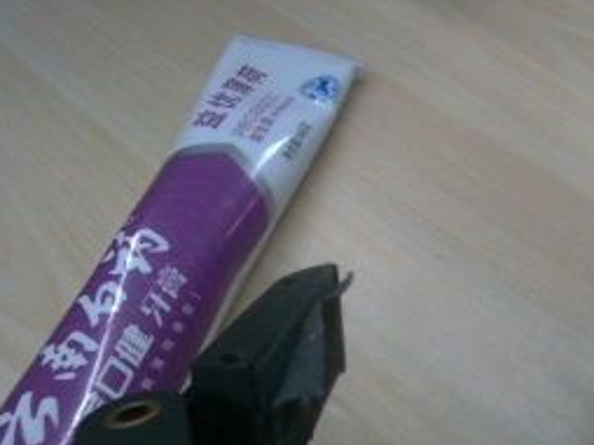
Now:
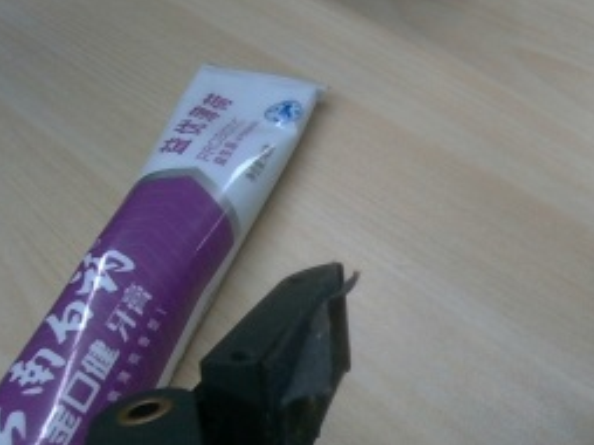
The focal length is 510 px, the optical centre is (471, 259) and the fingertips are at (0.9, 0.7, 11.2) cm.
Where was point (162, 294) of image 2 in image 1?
[196, 278]
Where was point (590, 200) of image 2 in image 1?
out of view
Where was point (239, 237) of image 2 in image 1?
[273, 219]
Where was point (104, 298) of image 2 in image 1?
[137, 280]
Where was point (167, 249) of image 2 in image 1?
[201, 229]
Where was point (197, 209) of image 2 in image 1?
[232, 188]
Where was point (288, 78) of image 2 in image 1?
[325, 53]
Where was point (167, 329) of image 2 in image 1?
[200, 314]
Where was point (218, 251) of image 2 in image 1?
[253, 233]
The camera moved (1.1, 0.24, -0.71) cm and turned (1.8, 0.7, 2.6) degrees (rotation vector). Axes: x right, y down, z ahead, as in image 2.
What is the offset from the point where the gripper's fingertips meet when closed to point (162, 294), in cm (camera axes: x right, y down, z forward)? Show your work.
In image 1: (196, 278)
Lens distortion: small
Corrected for the turn = (196, 278) rotated by (-1.8, -0.7, -2.6) degrees = (189, 307)
Shift in x = 189 - 162 = 27 px
Pixels from centre = 189 - 471 = -282 px
Depth = (focal length · move right - pixels from centre · move ahead) / shift = (510 · 1.1 - (-282) · (-0.71)) / 27 = (561 - 200.22) / 27 = 360.78 / 27 = 13.4 cm
Right of the camera = (x - centre x) · depth / focal length = (162 - 471) · 13.4 / 510 = -8.1 cm
Down from the camera = (y - centre y) · depth / focal length = (294 - 259) · 13.4 / 510 = 0.9 cm
Offset = (right, down, depth) - fingertips = (-8.1, 0.9, 13.4) - (0.9, 0.7, 11.2) = (-9.0, 0.2, 2.2) cm
Is that point where the fingertips would close? no
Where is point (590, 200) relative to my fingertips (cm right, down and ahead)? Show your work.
In image 1: out of view, so can't triangulate
Depth ≈ 17.6 cm
Right of the camera = (x - centre x) · depth / focal length = (590 - 471) · 17.6 / 510 = 4.1 cm
Down from the camera = (y - centre y) · depth / focal length = (200 - 259) · 17.6 / 510 = -2.0 cm
Offset = (right, down, depth) - fingertips = (4.1, -2.0, 17.6) - (0.9, 0.7, 11.2) = (3.2, -2.7, 6.4) cm
Is that point where the fingertips would close? no
